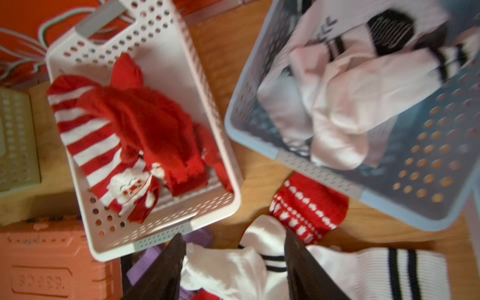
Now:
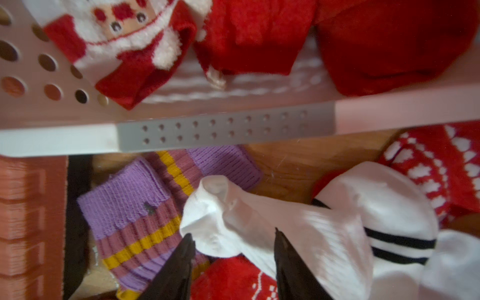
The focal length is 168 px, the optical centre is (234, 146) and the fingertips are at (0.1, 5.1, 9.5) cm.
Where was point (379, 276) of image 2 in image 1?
[272, 281]
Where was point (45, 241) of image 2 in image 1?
[114, 299]
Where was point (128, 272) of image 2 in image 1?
out of view
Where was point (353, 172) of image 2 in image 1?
[252, 224]
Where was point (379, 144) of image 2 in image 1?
[268, 202]
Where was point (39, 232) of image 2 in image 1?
[112, 294]
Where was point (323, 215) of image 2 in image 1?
[236, 253]
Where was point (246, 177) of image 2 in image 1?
[205, 240]
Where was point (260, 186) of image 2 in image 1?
[215, 242]
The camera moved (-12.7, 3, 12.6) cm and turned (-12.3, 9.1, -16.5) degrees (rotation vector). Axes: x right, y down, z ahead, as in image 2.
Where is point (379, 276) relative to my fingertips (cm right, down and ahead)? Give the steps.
Same point in image 1: (272, 281)
Lens distortion: small
Corrected for the turn = (272, 281) rotated by (12.3, -9.1, 16.5) degrees = (212, 230)
Disparity in x = 212 - 379 = -167 px
Pixels from centre = 212 - 234 = -22 px
Depth = (focal length * move right - pixels from centre * move ahead) / disparity = (168 * (-12.7) - (-22) * 12.6) / (-167) = (-2133.6 - (-277.2)) / (-167) = -1856.4 / (-167) = 11.1 cm
Right of the camera: about 9.6 cm
Down from the camera: about 8.0 cm
From the fingertips = (right, down, depth) - fingertips = (9.6, 8.0, 11.1) - (0.1, 5.1, 9.5) = (9.5, 2.9, 1.6) cm
Would the fingertips close on that exact spot? no
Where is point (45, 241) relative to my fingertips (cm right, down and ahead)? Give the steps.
Same point in image 1: (114, 299)
Lens distortion: small, but non-square pixels can throw off triangulation
Depth: about 12.6 cm
Right of the camera: about -14.2 cm
Down from the camera: about 6.7 cm
From the fingertips = (right, down, depth) - fingertips = (-14.2, 6.7, 12.6) - (0.1, 5.1, 9.5) = (-14.3, 1.6, 3.1) cm
Would the fingertips close on that exact spot? no
